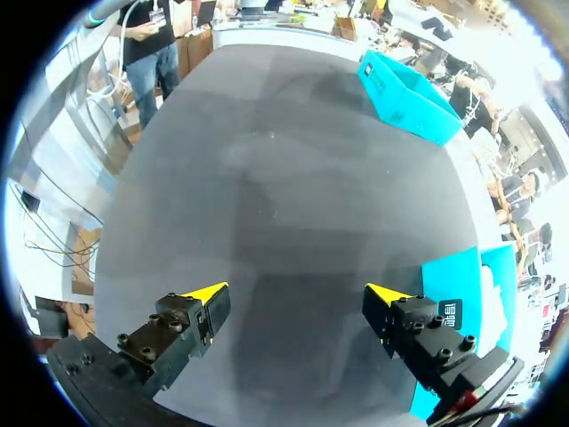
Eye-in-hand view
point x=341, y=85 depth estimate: 508 mm
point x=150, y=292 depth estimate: 209 mm
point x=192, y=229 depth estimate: 261 mm
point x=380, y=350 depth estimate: 237 mm
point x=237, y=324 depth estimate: 224 mm
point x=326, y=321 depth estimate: 247 mm
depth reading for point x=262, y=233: 280 mm
